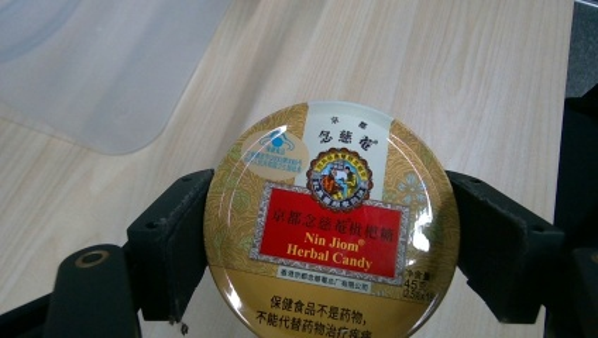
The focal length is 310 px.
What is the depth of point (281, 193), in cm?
8.0
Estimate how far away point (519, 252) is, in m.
0.065
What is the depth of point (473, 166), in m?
0.181
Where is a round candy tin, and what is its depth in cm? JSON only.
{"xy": [330, 220], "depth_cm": 7.9}
